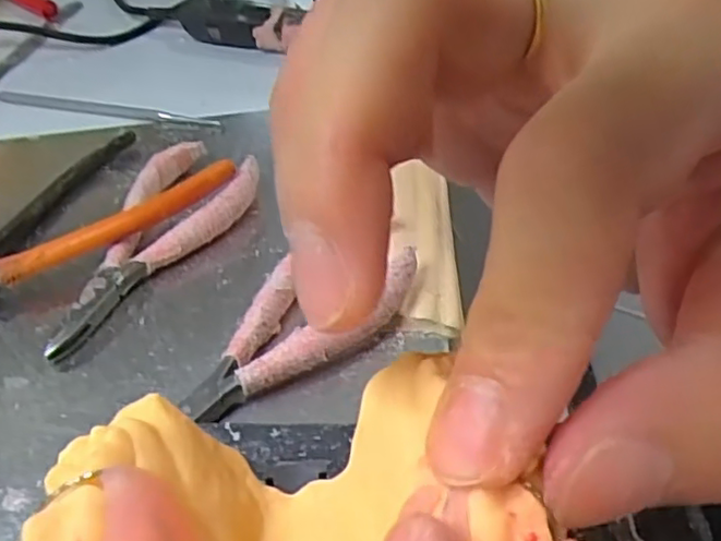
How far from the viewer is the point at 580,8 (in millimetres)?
106

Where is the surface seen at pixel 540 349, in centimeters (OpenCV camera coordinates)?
(2.2, 1.0, 8.5)

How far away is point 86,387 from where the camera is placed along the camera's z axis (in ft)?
0.82

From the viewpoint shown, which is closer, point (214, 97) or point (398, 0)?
point (398, 0)

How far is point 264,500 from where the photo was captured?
0.11 meters

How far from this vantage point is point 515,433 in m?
0.09

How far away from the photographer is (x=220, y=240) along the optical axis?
1.000ft

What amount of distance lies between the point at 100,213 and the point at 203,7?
0.17 metres

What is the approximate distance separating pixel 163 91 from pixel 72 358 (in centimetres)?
22.4

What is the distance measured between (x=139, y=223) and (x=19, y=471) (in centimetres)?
10.8

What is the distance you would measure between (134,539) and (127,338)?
19.4 cm

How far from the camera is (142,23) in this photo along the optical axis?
0.45 metres

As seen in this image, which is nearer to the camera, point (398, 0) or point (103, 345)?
point (398, 0)

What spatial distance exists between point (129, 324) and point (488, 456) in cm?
21.7

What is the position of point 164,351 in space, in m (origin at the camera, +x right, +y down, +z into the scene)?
(-0.074, 0.031, 0.261)

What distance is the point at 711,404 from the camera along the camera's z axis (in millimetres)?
85

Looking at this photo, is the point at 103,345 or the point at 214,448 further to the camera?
the point at 103,345

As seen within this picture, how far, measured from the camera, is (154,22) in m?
0.44

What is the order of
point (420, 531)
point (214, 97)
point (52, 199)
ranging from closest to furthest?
point (420, 531) < point (52, 199) < point (214, 97)

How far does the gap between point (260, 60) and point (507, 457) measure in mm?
381

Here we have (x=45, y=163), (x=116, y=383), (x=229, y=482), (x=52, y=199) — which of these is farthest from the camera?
(x=45, y=163)

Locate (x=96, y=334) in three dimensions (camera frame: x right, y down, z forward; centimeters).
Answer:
(-10.3, 2.5, 26.8)

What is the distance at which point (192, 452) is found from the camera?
0.10m
